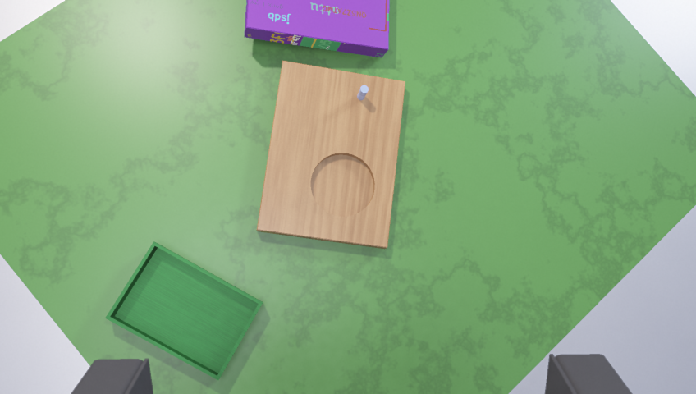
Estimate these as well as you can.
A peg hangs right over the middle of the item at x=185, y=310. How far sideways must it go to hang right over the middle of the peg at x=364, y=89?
~0.17 metres
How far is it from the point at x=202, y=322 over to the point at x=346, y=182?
~0.12 metres
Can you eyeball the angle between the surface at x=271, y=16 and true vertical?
~82°
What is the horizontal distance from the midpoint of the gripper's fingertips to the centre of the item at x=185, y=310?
~0.07 metres
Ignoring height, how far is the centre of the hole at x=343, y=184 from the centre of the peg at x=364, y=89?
~0.06 metres
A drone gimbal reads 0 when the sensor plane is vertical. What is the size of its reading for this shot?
~77°
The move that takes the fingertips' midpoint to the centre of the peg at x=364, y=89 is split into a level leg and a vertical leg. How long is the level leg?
~0.15 metres
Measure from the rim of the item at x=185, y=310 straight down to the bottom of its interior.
~0.01 metres
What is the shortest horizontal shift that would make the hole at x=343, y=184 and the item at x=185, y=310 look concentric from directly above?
~0.12 metres
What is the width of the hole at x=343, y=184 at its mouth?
~0.04 metres
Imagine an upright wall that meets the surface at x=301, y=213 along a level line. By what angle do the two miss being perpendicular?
~0°
